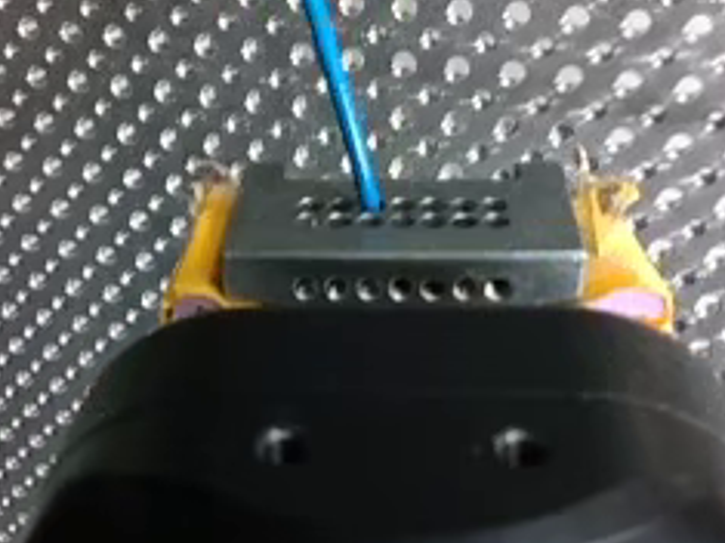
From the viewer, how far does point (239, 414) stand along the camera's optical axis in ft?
0.243

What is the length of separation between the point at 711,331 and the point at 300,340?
302mm

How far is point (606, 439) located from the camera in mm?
71

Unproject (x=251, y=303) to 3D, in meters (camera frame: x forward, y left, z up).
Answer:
(0.114, 0.014, -0.004)

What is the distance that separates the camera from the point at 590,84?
32.5 centimetres

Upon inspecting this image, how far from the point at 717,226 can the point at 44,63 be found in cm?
27.6

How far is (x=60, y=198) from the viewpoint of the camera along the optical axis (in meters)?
0.421

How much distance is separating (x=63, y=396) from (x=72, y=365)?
0.075 feet

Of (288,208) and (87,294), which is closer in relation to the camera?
(288,208)

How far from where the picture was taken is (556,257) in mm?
110

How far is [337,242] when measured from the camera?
11.3 centimetres

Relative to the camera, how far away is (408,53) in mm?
341

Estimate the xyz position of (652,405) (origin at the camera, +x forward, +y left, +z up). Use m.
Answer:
(0.076, -0.024, -0.011)

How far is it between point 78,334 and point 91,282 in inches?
1.33

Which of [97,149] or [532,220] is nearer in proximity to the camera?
[532,220]

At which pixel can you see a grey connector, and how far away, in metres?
[408, 251], 0.111 metres

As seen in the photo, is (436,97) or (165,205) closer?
(436,97)

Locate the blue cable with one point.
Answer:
(328, 47)

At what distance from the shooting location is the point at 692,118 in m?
0.319
